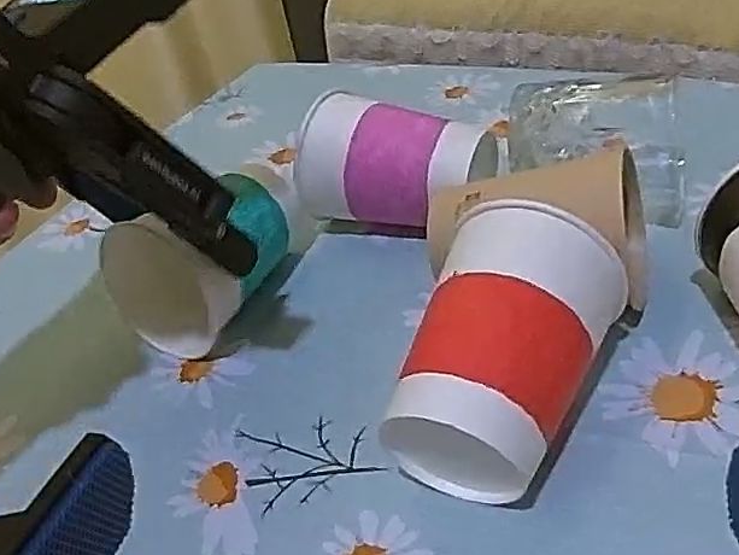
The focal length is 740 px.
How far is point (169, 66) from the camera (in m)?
1.09
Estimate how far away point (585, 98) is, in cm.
35.5
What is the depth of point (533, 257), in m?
0.26
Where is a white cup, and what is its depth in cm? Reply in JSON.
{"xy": [529, 294], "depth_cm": 24.7}
